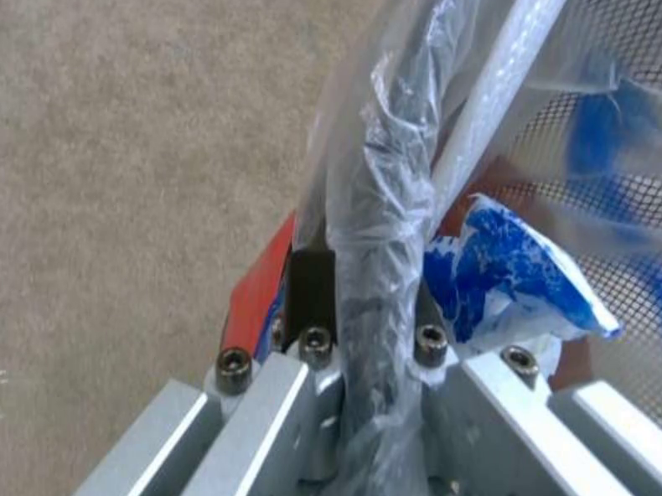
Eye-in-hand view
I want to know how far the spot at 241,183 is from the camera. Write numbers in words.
Twenty-two inches
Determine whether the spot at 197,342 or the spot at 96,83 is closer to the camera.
The spot at 197,342
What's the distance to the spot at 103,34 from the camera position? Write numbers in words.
Twenty-three inches
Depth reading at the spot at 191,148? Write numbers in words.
Twenty-two inches
